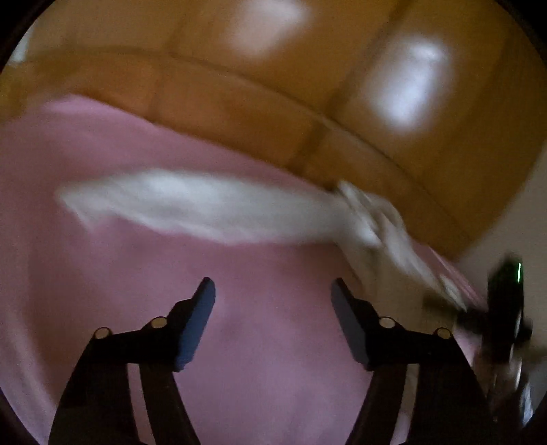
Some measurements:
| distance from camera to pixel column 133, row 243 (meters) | 0.18 |
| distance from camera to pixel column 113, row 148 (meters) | 0.24 |
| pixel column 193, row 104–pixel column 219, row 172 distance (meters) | 0.17 |
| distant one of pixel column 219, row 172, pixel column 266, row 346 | pixel column 219, row 172 |
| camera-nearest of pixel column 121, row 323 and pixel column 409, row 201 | pixel column 121, row 323 |
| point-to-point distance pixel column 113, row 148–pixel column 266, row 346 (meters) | 0.35 |
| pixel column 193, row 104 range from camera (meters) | 0.35 |
